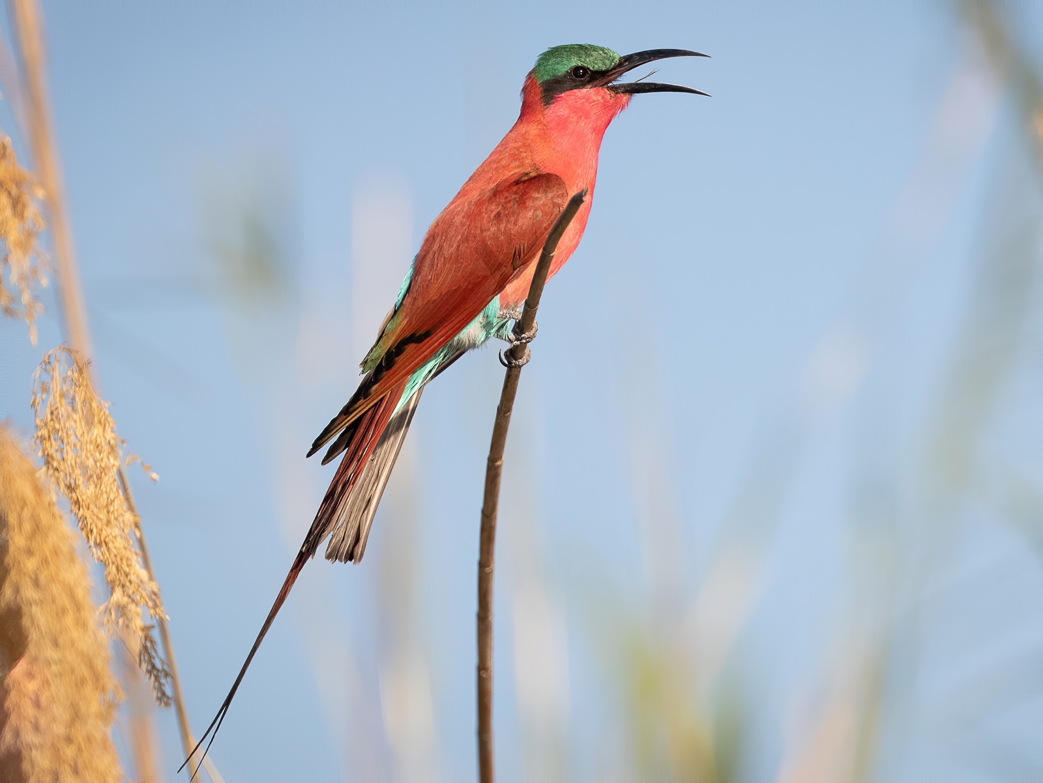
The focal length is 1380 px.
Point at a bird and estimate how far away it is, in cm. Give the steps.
Location: (470, 283)
Opposite edges: (184, 763), (611, 54)
Apparent size = √((611 − 184)² + (763 − 54)²) = 828 px
Physical size ≈ 32.0 cm
Depth = focal length × physical size ÷ apparent size = 1380 × 32.0 ÷ 828 = 53.3 cm
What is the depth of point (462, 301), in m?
0.516
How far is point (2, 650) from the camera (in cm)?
35.5
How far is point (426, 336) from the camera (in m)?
0.505
